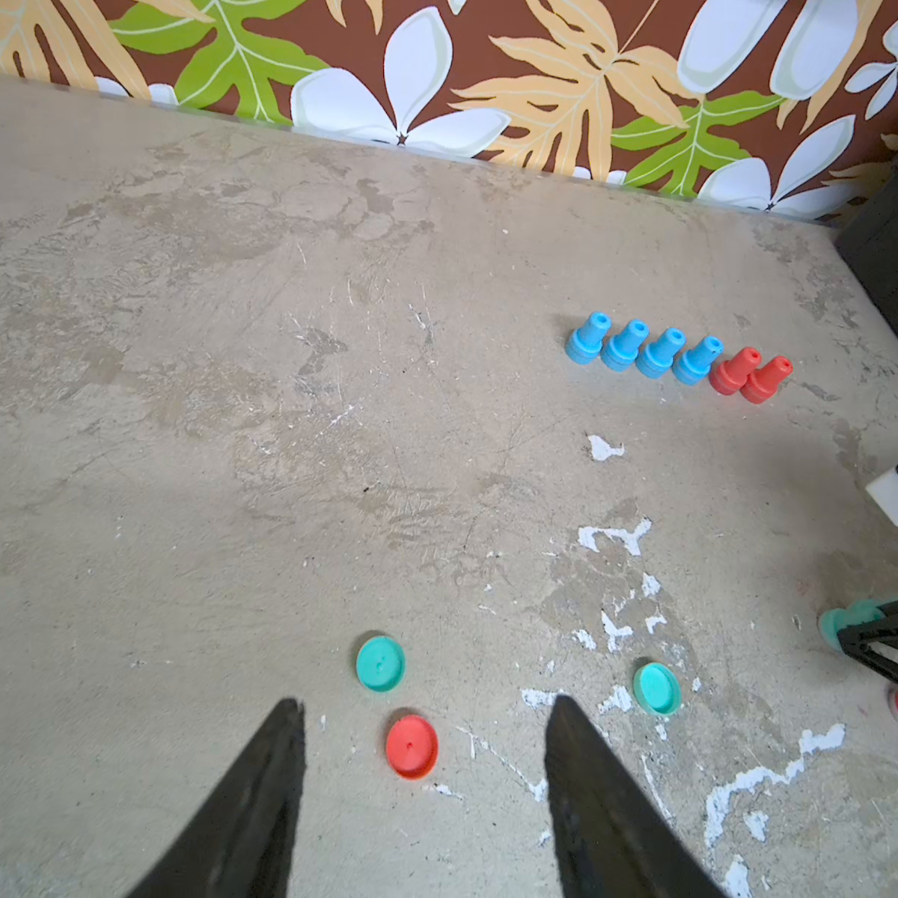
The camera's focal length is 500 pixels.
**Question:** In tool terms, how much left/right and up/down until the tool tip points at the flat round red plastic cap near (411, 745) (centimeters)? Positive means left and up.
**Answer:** (1.0, -15.6)

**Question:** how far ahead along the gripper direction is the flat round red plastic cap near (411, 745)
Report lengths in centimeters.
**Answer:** 10.1

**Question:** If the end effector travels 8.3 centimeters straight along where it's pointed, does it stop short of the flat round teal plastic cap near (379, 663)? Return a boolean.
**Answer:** True

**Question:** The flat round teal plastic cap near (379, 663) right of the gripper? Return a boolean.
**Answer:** False

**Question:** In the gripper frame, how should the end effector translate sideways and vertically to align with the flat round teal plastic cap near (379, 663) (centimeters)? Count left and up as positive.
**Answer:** (2.7, -13.3)

